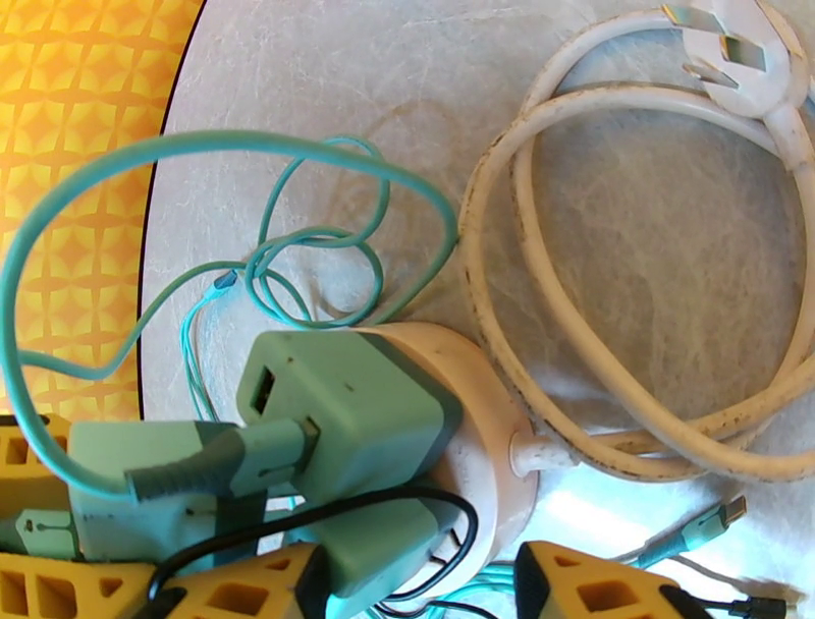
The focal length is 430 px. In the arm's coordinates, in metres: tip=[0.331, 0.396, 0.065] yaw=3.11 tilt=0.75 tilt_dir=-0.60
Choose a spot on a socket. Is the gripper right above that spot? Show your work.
Socket: pixel (483, 437)
Going straight down, the gripper lands at: (496, 499)
Error right in the picture ≈ -0.005 m
Error up in the picture ≈ 0.019 m
Picture right, in the arm's axes = (cos(yaw), sin(yaw)) = (cos(3.11), sin(3.11)) = (-1.000, 0.032)
Picture up, in the arm's axes = (-sin(yaw), cos(yaw)) = (-0.032, -1.000)
Move = error right × picture right + error up × picture up = -0.005 × (-1.000, 0.032) + 0.019 × (-0.032, -1.000) = (0.004, -0.019) m
Target = tip + move = (0.331, 0.396) + (0.004, -0.019) = (0.335, 0.377) m
Distance to move = √(0.004² + (-0.019)²) = 0.019 m
Lined up (within 0.02 m)? 0.019 < 0.02, so yes
